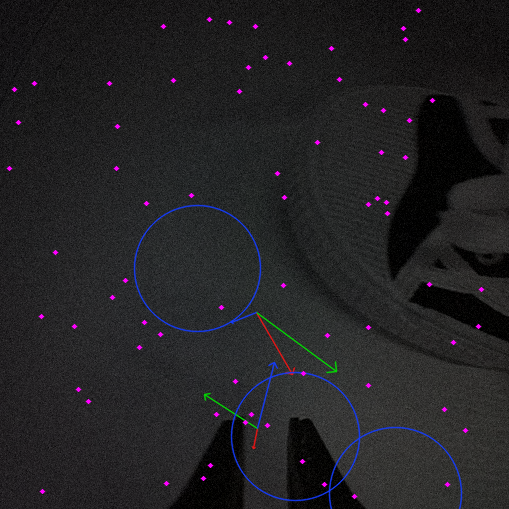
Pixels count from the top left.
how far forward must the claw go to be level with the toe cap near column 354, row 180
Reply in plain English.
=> Along where the gripper points, the separation between its tips and the toe cap near column 354, row 180 is 5 cm.
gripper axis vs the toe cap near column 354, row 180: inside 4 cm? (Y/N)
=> N
